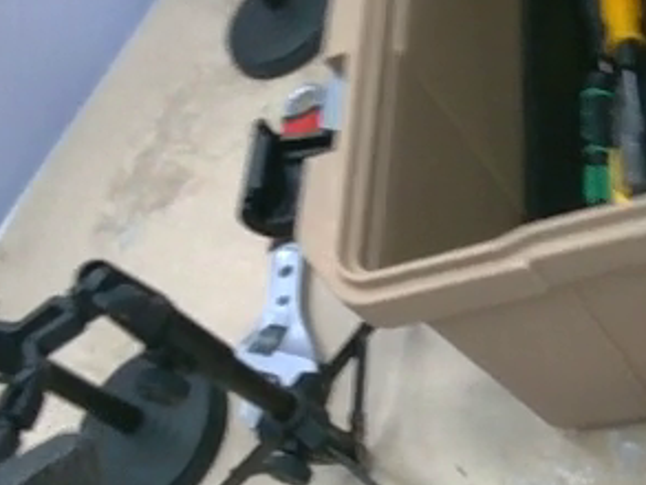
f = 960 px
Input: How far is point x=448, y=307 from me, looking through this camera? Report lengths in m. Number only.
Output: 0.306
Input: What depth would a depth sensor at the camera report for point x=115, y=7? Report lengths in m. Number only.
Output: 0.917
Input: Say the depth of point x=362, y=278. Report lengths in m. Number only.
Output: 0.308
Input: What depth does the camera see point x=450, y=219 at? Report lengths in m. Number only.
Output: 0.385
